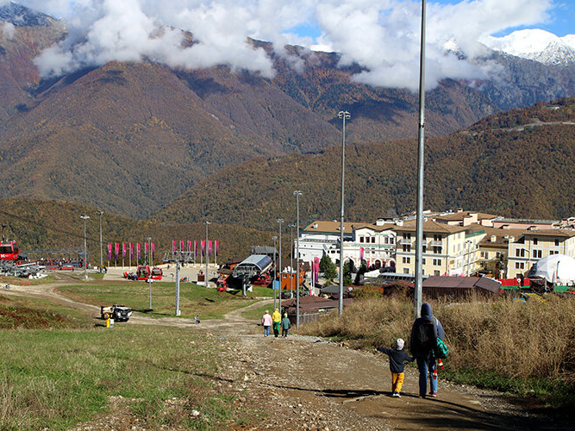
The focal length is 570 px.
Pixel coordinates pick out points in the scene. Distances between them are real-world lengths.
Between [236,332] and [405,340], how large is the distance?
13.4 m

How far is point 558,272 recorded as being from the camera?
51.9 meters

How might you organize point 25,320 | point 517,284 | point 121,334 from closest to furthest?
point 121,334, point 25,320, point 517,284

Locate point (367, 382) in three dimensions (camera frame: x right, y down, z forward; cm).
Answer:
(158, 328, 1131)

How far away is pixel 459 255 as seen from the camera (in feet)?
253

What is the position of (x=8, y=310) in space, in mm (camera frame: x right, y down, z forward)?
(-13104, 4472, 26683)

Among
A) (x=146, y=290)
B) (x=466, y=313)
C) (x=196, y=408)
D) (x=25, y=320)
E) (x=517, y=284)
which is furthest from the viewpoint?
(x=146, y=290)

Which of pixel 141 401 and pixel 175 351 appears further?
pixel 175 351

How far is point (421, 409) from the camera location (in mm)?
9242

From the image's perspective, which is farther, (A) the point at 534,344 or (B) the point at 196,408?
(A) the point at 534,344

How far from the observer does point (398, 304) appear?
18.1 m

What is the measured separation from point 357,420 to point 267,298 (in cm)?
5201

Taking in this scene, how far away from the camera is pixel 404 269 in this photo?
78852mm

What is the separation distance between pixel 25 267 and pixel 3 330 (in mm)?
56477

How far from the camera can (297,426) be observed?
835 centimetres

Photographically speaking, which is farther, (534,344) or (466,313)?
(466,313)

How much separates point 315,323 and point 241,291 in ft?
134

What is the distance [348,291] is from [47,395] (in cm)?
4361

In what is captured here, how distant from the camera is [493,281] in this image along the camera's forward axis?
35003mm

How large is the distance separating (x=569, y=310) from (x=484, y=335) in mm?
1734

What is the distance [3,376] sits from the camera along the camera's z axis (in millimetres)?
9784

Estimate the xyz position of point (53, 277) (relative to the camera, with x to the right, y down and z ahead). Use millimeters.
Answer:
(-27318, 7315, 66598)

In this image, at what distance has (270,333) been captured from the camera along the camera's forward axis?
25740 mm
